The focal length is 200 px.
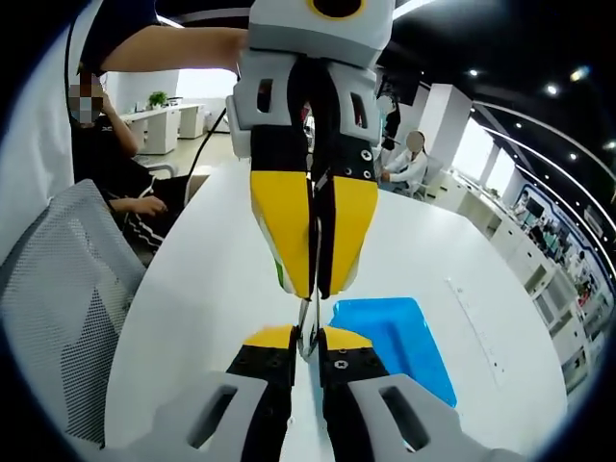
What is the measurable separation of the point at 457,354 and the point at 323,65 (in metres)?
0.404

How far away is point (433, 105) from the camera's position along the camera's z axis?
9.737ft

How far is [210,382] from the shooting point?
0.047 metres

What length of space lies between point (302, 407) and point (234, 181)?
507 millimetres

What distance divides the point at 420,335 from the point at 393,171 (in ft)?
7.167

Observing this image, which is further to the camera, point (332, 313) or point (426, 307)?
point (426, 307)

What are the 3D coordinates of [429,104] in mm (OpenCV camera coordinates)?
(2536, -2767, 3066)

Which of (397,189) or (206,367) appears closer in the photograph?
(206,367)

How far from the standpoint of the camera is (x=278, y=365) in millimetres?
68

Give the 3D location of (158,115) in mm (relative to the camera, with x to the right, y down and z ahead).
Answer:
(-2235, -1791, 1991)

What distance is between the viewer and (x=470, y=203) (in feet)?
7.464

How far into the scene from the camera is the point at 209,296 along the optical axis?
0.757 feet

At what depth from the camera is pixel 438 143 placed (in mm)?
3160

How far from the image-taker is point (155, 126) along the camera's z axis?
2.091 m

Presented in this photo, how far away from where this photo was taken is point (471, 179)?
3759 millimetres

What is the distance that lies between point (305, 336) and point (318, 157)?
0.297ft

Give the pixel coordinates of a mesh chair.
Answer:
(66, 309)
